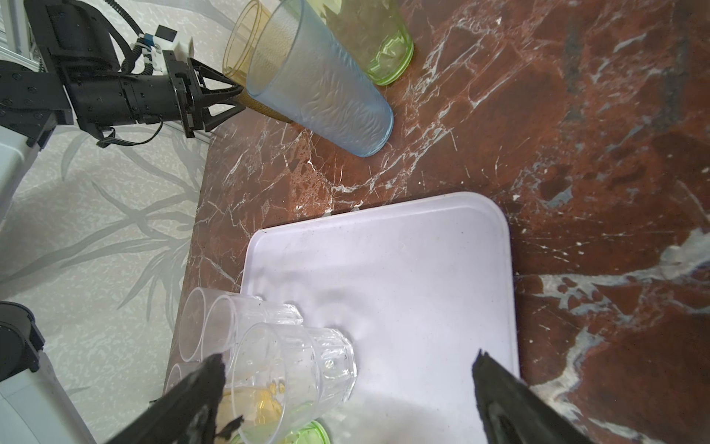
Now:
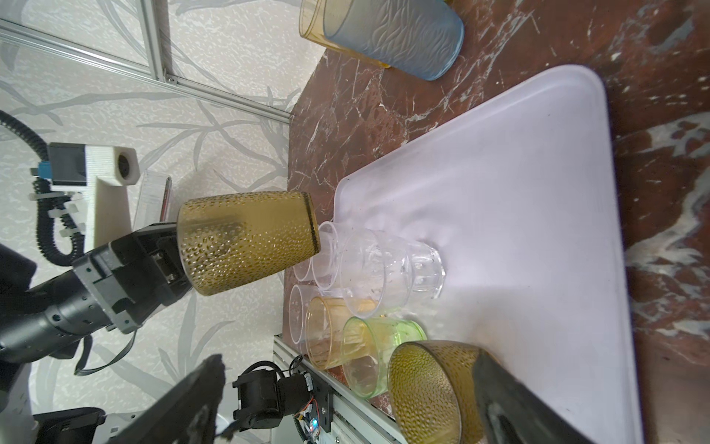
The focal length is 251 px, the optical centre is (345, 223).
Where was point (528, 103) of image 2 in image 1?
[446, 214]
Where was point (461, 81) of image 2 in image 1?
[388, 168]
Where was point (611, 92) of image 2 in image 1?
[512, 229]
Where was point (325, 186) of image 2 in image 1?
[239, 229]
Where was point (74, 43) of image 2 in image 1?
out of view
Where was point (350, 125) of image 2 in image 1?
[275, 171]
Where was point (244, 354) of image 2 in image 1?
[98, 433]
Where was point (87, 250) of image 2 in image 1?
moved
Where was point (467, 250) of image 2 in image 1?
[381, 352]
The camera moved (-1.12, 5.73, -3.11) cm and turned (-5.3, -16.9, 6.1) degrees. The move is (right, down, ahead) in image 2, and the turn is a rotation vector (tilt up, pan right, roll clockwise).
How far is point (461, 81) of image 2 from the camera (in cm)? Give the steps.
Same point in image 1: (388, 168)
Lens distortion: small, but non-square pixels can throw off triangulation
Estimated depth ~ 27.6 cm
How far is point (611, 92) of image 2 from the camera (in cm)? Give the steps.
Same point in image 1: (512, 229)
Lens distortion: small, but non-square pixels can throw off triangulation
Estimated depth ~ 17.1 cm
